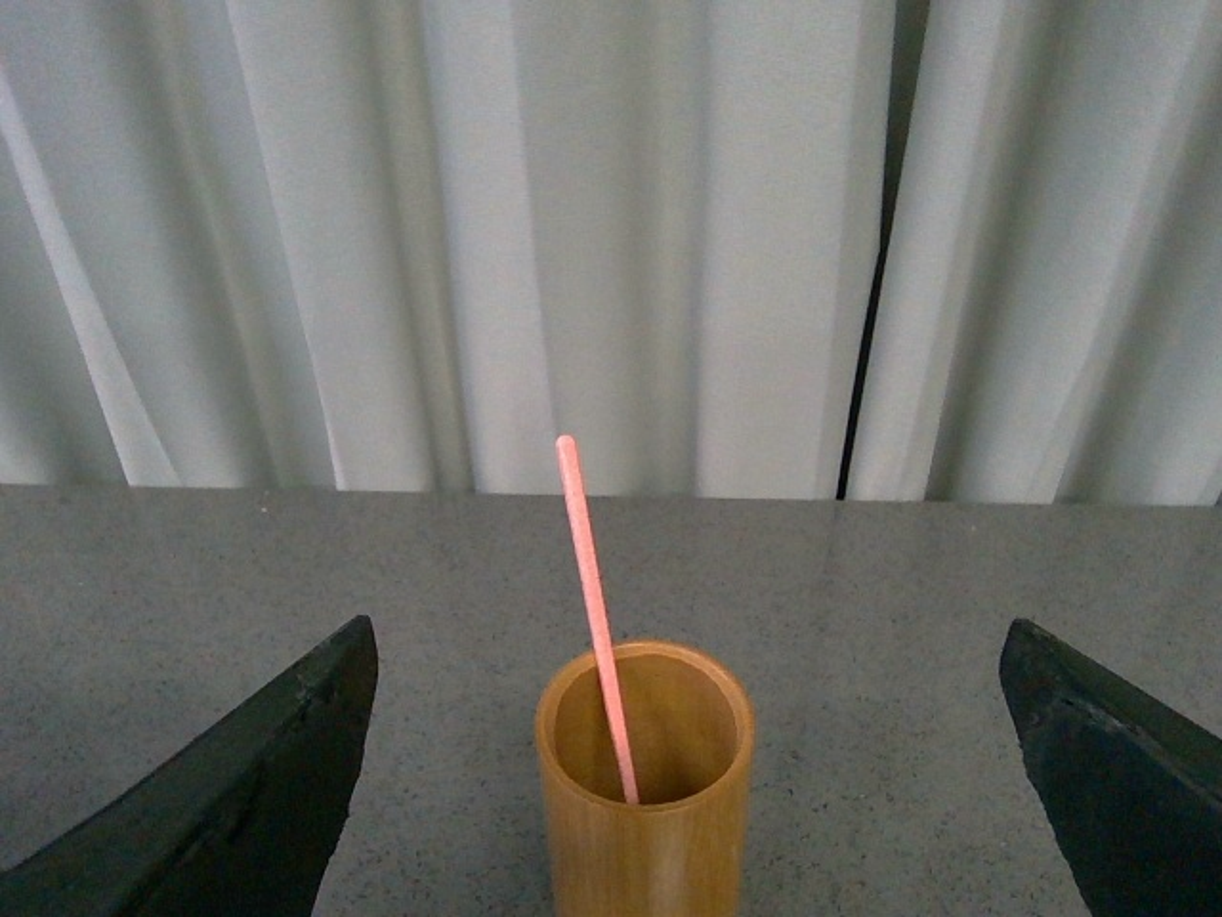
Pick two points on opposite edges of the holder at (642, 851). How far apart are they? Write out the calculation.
Actual span ≈ 7.2 cm
Edges: (543, 778), (749, 778)
Apparent span = 749 - 543 = 206 px
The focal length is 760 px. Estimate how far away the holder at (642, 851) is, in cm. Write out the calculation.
Depth = focal length · actual span / apparent span = 760 · 7.2 / 206 = 26.6 cm
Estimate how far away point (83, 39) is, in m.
0.49
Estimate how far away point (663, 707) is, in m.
0.33
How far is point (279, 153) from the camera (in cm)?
51.0
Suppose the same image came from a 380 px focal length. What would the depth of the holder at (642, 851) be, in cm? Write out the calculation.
Depth = focal length · actual span / apparent span = 380 · 7.2 / 206 = 13.3 cm
